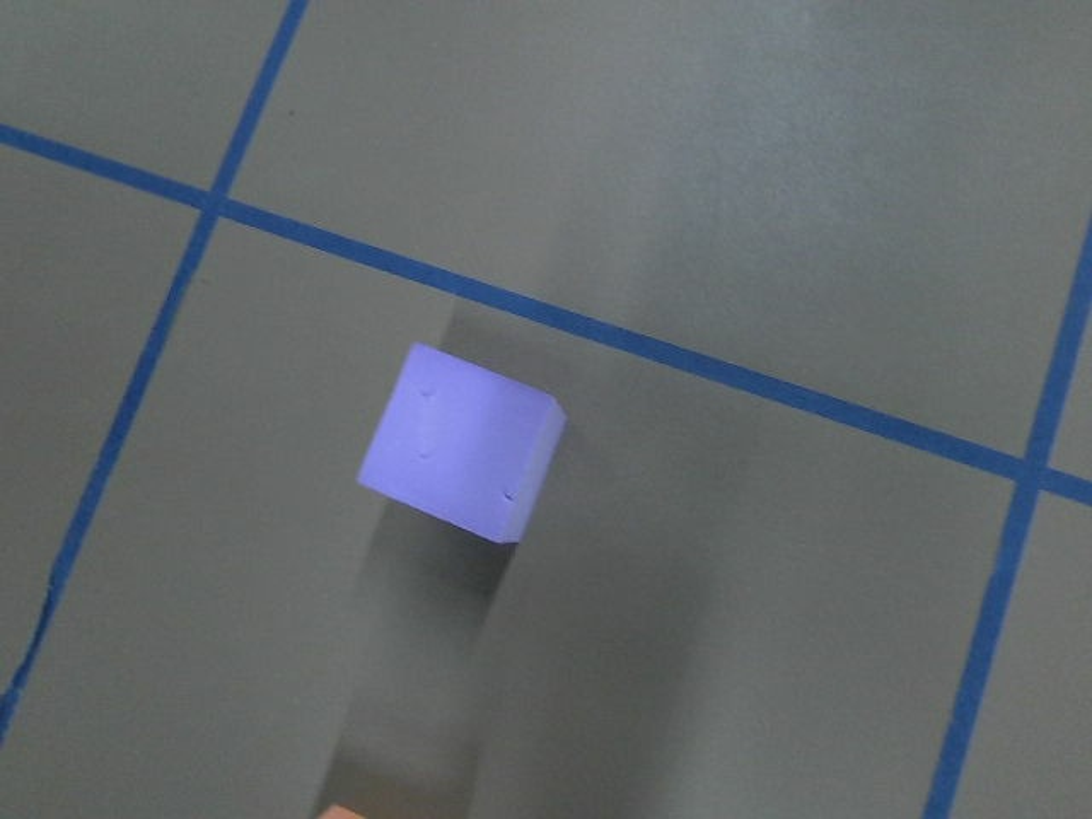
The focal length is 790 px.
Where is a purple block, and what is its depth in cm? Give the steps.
Position in the image: (464, 442)
Edge pixels: (435, 515), (494, 372)
Size in pixels = √((494 - 435)² + (515 - 372)²) = 155 px
Real size ≈ 6.0 cm
Distance = focal length · real size / size in pixels = 790 · 6.0 / 155 = 30.6 cm
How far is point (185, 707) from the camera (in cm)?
36.4
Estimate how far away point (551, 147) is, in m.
0.387
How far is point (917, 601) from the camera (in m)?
0.339
